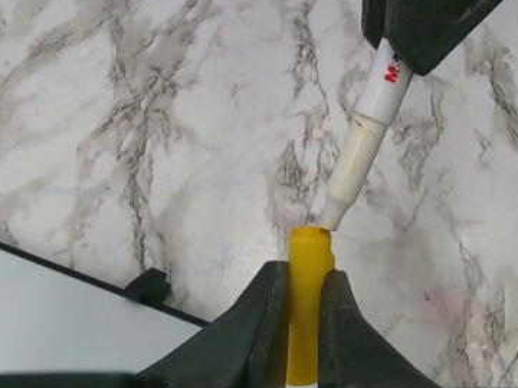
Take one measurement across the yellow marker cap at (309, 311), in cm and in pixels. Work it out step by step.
Real size ≈ 4.2 cm
Opposite edges: (308, 384), (312, 228)
Size in the image = √((312 − 308)² + (384 − 228)²) = 156 px
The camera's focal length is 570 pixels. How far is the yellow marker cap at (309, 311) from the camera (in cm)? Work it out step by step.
Depth = focal length × real size / size in the image = 570 × 4.2 / 156 = 15.3 cm
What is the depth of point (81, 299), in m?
0.35
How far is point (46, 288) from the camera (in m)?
0.35
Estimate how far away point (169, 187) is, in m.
0.42
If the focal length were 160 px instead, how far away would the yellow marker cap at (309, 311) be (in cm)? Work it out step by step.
Depth = focal length × real size / size in the image = 160 × 4.2 / 156 = 4.3 cm
